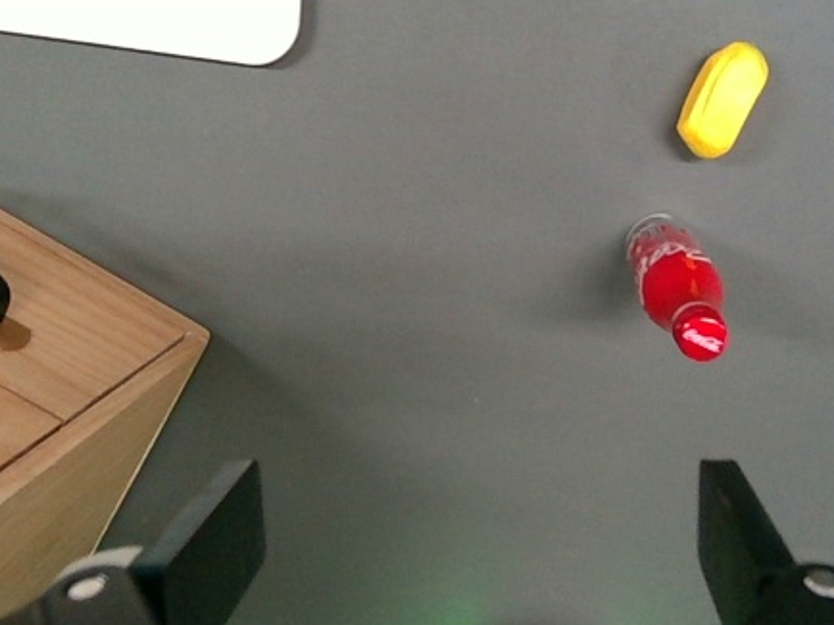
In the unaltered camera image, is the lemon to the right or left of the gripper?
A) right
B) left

A

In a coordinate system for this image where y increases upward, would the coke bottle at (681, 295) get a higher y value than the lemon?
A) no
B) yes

A

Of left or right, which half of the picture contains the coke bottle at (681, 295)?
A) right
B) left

A

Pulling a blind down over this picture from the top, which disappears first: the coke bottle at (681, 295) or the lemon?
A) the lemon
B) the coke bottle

A

